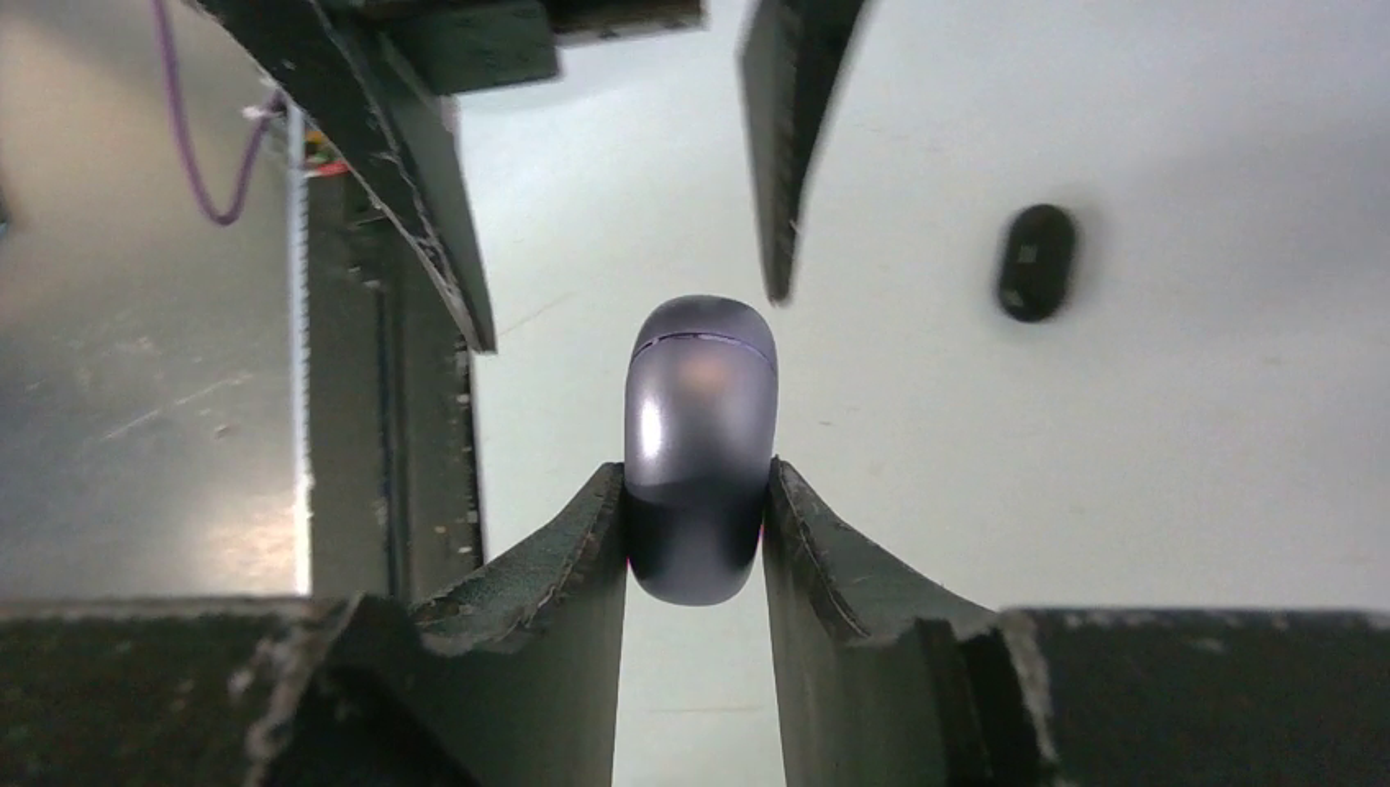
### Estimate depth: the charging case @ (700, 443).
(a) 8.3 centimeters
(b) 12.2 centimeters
b

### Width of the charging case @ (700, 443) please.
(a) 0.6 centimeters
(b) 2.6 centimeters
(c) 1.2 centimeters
b

